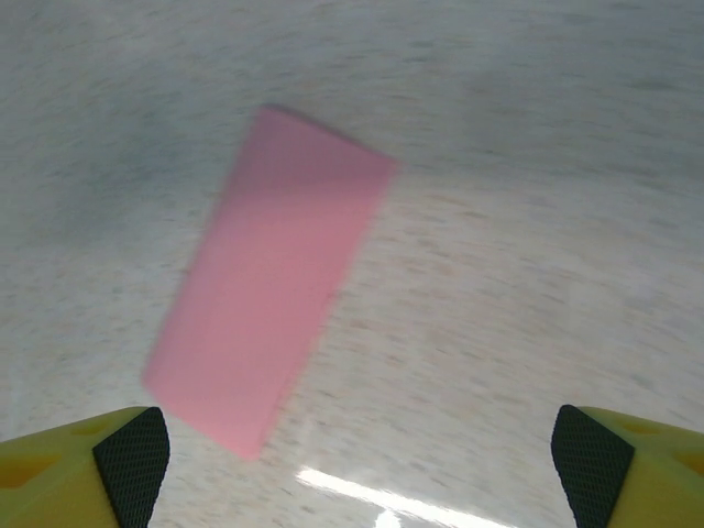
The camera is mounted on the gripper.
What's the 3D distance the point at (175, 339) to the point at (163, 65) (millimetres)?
187mm

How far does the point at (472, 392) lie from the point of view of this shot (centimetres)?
20.8cm

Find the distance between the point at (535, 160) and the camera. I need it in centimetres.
20.2cm

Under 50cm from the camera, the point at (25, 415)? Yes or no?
Yes

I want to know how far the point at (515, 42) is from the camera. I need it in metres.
0.207m

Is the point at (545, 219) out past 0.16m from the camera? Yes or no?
Yes

